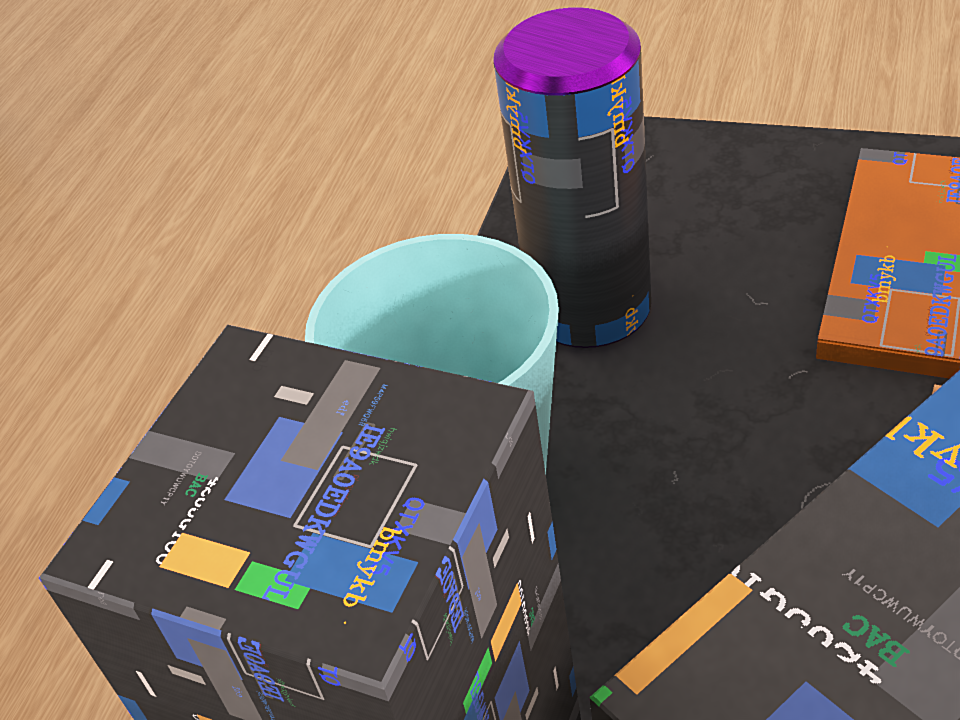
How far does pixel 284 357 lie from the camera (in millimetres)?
263

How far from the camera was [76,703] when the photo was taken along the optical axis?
4.698 ft

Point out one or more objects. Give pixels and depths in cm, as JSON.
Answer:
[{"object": "can", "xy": [579, 166], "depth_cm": 45.0}]

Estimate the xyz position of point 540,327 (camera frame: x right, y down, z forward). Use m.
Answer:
(0.021, -0.011, 0.432)

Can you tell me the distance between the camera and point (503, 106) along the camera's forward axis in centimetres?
45.1

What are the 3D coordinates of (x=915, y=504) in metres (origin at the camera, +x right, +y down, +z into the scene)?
(0.114, 0.038, 0.325)

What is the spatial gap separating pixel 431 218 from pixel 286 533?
5.759 feet

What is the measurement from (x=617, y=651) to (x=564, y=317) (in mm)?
145

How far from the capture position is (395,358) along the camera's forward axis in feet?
1.524

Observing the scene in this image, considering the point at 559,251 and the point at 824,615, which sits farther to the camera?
the point at 559,251

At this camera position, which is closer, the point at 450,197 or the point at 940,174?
the point at 940,174

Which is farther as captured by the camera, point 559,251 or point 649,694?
point 559,251

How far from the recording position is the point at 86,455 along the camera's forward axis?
170.4 centimetres

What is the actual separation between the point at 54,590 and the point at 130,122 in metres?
2.169

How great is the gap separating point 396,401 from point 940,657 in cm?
14.7

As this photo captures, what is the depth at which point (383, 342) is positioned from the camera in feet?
1.501

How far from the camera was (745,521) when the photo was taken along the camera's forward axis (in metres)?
0.451

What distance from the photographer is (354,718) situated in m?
0.220
